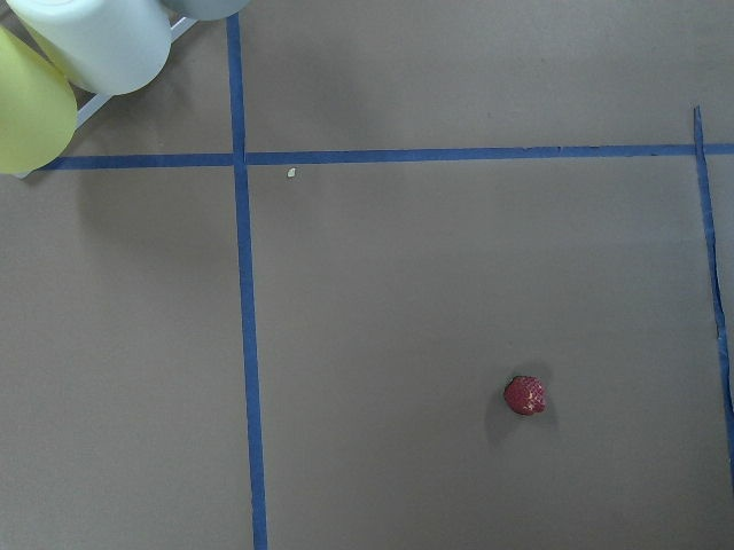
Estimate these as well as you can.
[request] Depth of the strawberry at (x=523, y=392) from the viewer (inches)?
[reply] About 15.9in.
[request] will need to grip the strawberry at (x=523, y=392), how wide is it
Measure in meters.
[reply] About 0.030m.
